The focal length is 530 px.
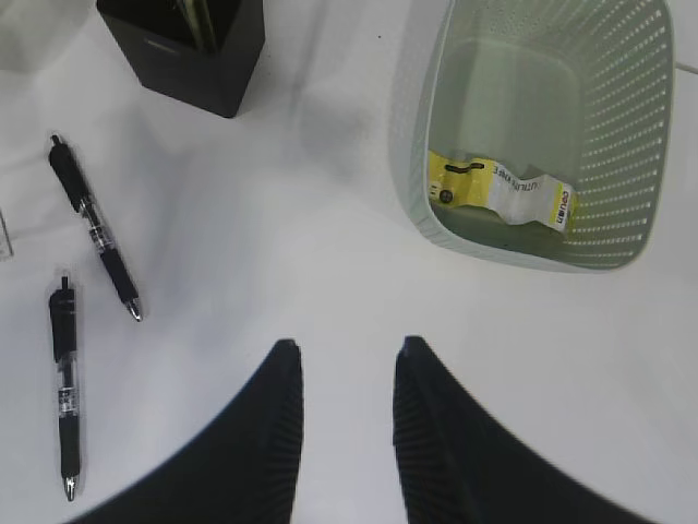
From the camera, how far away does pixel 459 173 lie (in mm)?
416

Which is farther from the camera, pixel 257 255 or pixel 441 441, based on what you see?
pixel 257 255

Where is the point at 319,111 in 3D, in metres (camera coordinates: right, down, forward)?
(-0.025, -0.101, 0.419)

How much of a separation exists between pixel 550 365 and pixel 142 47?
1.179 ft

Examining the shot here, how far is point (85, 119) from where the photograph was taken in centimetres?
39.8

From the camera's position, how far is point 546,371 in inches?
16.00

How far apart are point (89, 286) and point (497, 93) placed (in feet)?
1.13

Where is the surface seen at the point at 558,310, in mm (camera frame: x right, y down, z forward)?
(160, 53, 415)

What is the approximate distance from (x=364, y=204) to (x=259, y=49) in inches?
5.65

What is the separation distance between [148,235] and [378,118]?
195 mm

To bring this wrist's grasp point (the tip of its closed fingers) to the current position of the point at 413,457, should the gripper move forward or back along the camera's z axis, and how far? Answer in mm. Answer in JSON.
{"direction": "back", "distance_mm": 23}

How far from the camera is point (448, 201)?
416mm

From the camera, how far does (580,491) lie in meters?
0.07

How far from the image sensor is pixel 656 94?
0.37 m

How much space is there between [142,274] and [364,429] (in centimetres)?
19.4

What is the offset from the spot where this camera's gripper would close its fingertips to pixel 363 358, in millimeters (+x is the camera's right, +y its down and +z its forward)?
(10, 61, 272)

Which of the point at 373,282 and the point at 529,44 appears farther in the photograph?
the point at 529,44

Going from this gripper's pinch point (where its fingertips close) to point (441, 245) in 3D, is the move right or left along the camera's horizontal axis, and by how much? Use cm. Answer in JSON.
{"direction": "right", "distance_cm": 6.7}

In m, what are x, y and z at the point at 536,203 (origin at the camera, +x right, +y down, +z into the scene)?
(0.138, -0.028, 0.401)

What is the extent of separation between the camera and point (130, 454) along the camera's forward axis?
0.37 meters

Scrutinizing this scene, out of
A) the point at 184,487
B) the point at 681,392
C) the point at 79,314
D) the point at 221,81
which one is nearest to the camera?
the point at 184,487

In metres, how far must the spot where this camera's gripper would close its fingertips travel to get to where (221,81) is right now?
0.27

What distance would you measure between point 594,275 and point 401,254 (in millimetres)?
154

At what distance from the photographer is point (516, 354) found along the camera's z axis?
40.6cm

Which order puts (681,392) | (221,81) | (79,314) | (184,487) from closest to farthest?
(184,487), (221,81), (79,314), (681,392)

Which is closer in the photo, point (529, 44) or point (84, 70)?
point (84, 70)

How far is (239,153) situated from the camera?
407 millimetres
